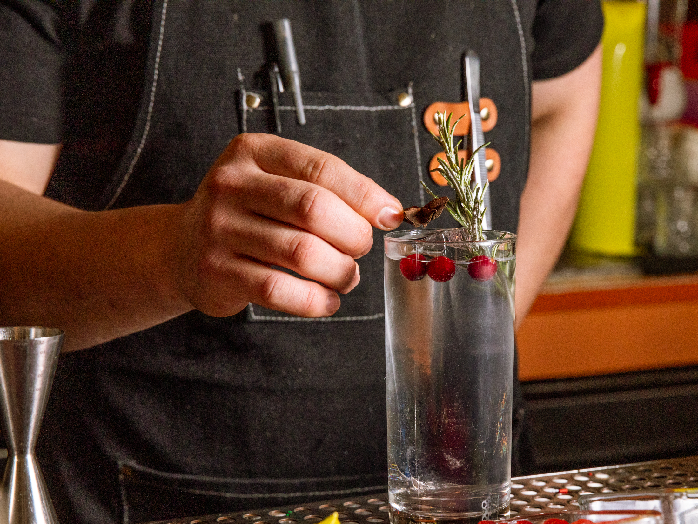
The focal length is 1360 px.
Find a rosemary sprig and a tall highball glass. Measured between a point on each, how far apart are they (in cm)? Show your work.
Rosemary sprig: at (460, 179), depth ≈ 70.7 cm
Tall highball glass: at (447, 375), depth ≈ 66.8 cm
Offset across the image ≈ 10.0 cm
Depth offset = 70.7 − 66.8 = 3.9 cm
Total distance = √(offset across the image² + depth offset²) = √(10.0² + 3.9²) = 10.7 cm
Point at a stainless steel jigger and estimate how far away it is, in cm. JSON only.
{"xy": [21, 424], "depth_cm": 63.7}
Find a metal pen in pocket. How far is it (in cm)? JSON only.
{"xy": [290, 65], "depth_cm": 89.6}
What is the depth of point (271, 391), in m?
0.950
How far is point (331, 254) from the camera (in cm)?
69.6
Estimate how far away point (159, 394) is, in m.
0.952
